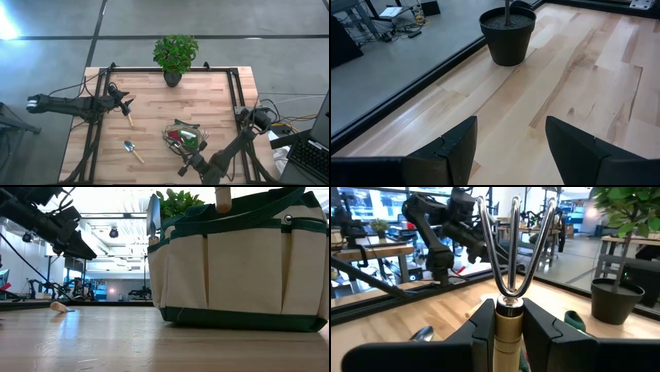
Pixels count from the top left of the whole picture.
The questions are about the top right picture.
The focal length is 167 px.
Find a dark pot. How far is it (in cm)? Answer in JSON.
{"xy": [507, 35], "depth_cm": 31.9}
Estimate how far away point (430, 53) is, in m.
2.116
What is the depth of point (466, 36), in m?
2.344
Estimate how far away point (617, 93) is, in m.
0.311
